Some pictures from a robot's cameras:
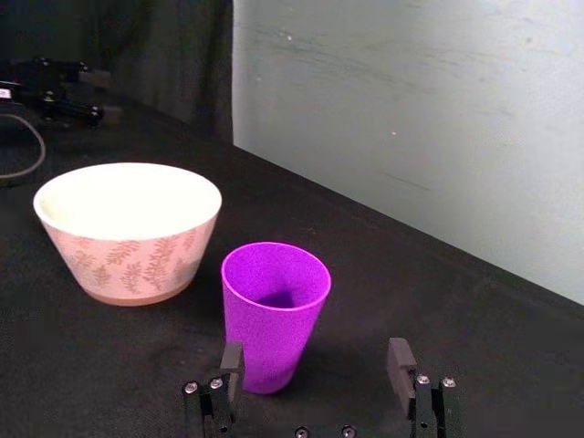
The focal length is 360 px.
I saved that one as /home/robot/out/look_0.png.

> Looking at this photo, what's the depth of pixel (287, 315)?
19.1cm
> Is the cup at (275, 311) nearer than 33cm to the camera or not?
yes
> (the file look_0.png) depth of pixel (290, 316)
19.3cm
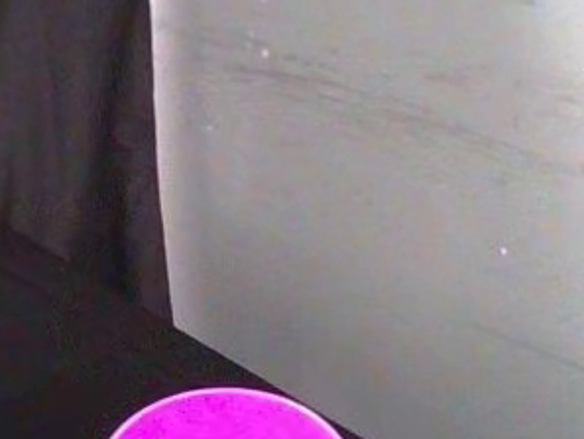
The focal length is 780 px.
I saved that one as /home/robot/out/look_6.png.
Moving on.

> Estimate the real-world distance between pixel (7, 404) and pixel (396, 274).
46.4cm
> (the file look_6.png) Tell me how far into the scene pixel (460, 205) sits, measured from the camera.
80.9cm
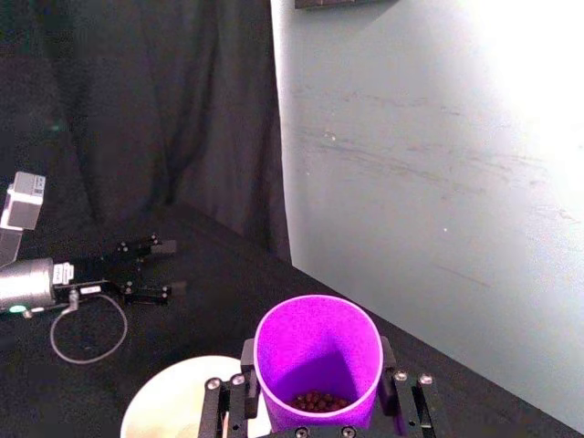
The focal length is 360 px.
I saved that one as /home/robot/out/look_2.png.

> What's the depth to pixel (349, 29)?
79.2cm
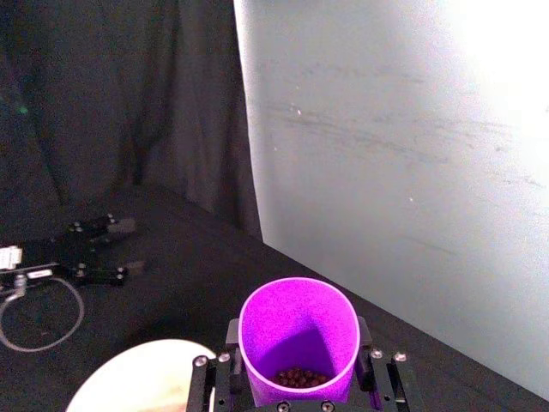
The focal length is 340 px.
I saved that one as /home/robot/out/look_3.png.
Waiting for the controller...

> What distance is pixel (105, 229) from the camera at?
45.8cm
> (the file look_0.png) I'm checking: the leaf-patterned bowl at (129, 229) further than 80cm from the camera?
no
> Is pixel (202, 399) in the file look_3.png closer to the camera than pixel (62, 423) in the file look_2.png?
yes
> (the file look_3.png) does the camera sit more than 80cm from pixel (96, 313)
no
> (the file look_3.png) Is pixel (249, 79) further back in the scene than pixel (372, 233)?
yes
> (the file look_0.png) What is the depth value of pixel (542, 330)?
32.8cm
